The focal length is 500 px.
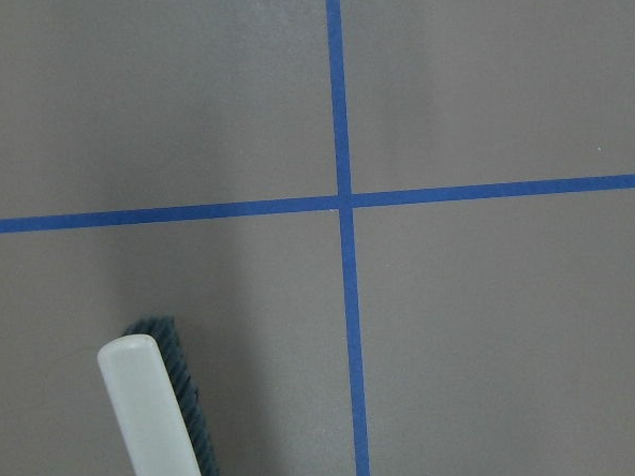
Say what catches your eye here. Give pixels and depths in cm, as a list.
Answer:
- brush (157, 417): 31.4 cm

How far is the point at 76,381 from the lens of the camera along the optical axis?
1.200 ft

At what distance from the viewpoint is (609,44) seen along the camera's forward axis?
35.3 centimetres

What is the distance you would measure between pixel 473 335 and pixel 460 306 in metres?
0.024

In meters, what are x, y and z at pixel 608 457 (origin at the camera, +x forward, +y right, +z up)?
(0.373, 0.221, -0.166)

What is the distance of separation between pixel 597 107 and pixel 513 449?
0.855 ft

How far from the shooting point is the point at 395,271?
36.3 cm

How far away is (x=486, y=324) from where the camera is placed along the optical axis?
1.200ft

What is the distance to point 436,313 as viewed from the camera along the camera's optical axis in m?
0.365

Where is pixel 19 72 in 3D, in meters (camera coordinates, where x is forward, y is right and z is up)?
(0.351, -0.210, 0.117)

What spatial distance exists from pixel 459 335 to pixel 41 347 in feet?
1.004

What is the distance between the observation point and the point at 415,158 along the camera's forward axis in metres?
0.357

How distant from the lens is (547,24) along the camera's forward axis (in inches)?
13.85

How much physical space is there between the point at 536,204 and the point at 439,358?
13.4 cm

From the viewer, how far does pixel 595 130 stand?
357 mm
